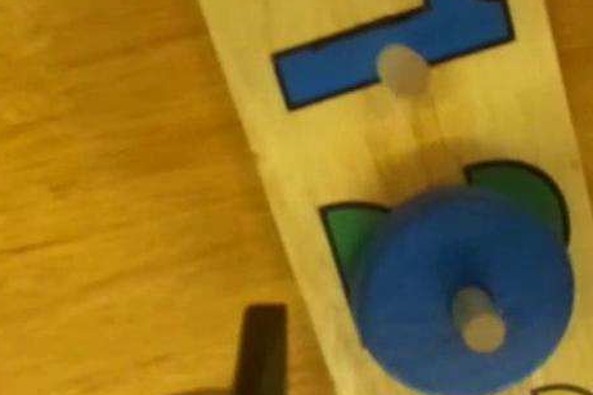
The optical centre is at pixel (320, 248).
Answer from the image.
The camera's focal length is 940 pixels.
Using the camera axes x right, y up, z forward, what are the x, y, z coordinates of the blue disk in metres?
(0.024, 0.001, 0.159)
